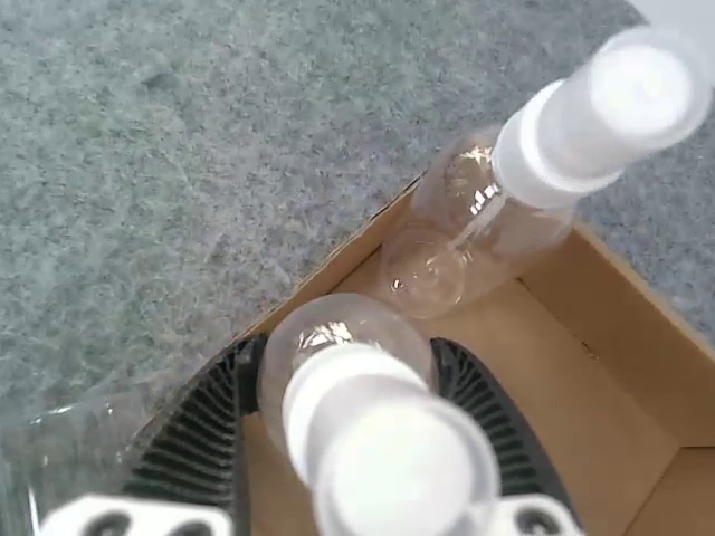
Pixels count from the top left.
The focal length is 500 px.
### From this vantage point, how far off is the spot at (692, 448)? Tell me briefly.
23.0 cm from the camera.

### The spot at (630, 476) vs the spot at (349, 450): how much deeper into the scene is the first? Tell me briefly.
The gap is 16.1 cm.

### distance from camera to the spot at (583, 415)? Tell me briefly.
Approximately 23.4 cm.

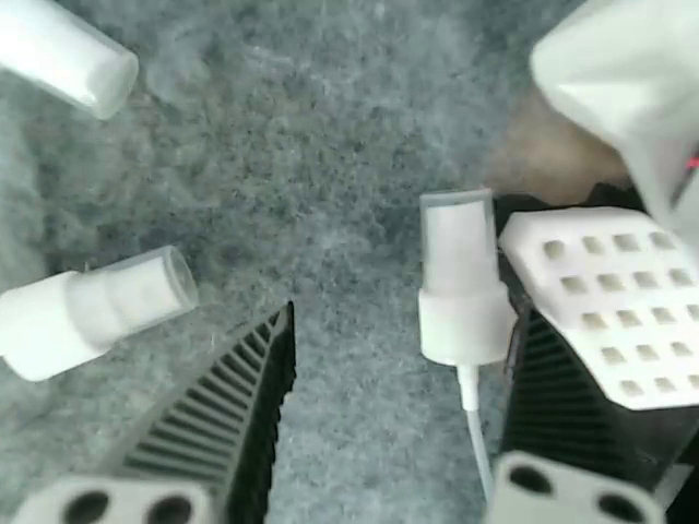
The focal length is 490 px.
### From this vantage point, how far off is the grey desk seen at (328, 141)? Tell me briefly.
13.4 cm from the camera.

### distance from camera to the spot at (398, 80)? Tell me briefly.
Approximately 13.1 cm.

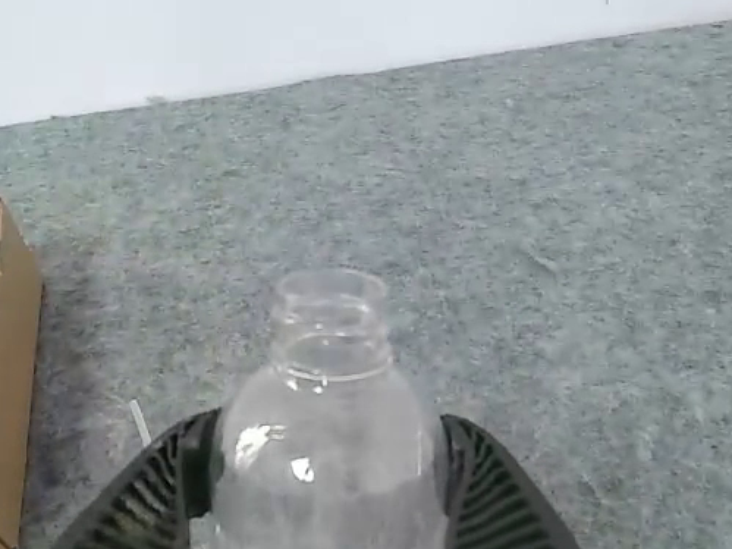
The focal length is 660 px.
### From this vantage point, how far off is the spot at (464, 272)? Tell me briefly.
34.8 cm from the camera.

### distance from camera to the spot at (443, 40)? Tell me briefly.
Approximately 51.1 cm.

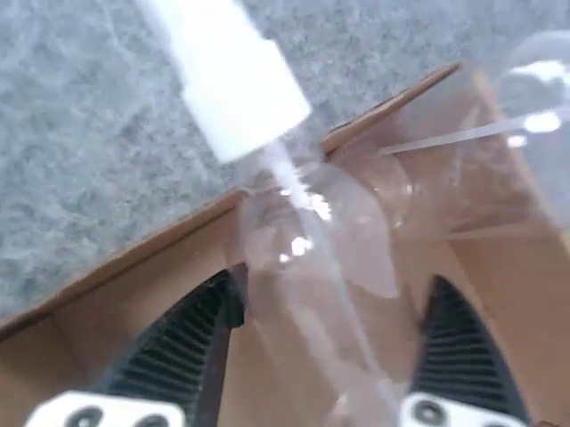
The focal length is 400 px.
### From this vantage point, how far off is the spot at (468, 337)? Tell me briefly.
9.8 cm from the camera.

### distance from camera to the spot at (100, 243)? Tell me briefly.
Approximately 15.0 cm.

